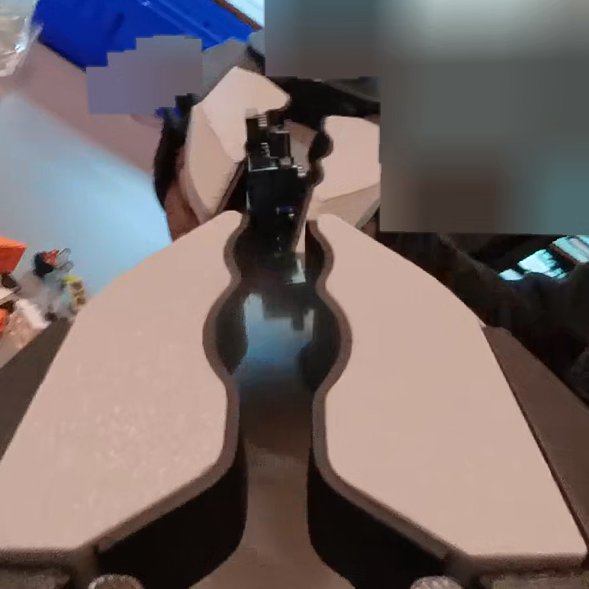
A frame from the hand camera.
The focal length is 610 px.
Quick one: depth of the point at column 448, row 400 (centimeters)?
8.3 cm

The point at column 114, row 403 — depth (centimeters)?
8.0 cm

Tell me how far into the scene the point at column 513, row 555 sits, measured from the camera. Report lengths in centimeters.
6.5 cm

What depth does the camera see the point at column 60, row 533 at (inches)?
2.6 in

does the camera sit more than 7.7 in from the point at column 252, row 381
yep

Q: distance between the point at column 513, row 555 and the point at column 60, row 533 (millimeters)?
47 mm

